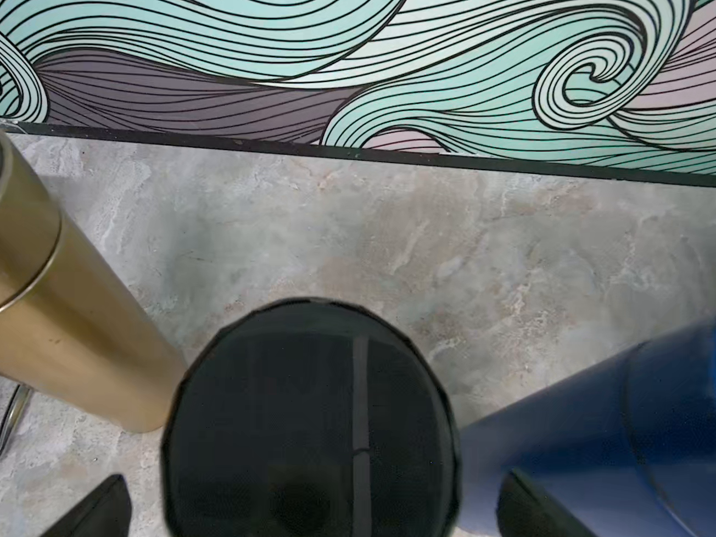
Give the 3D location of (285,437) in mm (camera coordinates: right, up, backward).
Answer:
(-15, -32, -73)

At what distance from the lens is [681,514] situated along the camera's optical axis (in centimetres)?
10.7

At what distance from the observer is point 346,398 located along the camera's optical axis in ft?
0.26

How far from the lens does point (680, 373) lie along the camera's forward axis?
10.8 cm

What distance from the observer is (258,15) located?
34.6 cm

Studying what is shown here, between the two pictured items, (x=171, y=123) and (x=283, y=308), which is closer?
(x=283, y=308)

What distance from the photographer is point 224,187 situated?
0.39 metres

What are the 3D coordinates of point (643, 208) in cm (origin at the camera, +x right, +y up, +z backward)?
(31.0, 6.1, -45.1)

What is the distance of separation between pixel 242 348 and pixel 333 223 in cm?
30.8

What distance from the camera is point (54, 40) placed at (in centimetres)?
34.7

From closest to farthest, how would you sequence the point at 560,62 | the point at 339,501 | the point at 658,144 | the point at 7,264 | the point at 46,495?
the point at 339,501, the point at 7,264, the point at 46,495, the point at 560,62, the point at 658,144

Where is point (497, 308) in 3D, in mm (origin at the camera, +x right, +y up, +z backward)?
(126, -35, -362)

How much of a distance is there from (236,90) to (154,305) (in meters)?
0.24

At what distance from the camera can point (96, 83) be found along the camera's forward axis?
0.39 metres

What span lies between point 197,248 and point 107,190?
4.89 inches

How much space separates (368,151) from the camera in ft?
1.53

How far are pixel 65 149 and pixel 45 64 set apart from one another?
0.275 feet

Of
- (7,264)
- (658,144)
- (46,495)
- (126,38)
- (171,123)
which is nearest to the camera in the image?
(7,264)

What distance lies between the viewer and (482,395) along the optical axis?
0.32m

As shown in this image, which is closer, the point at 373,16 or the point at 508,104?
the point at 373,16

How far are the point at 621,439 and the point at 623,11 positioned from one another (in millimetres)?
397

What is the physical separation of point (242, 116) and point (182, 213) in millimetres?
139

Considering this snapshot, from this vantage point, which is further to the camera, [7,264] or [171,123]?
[171,123]
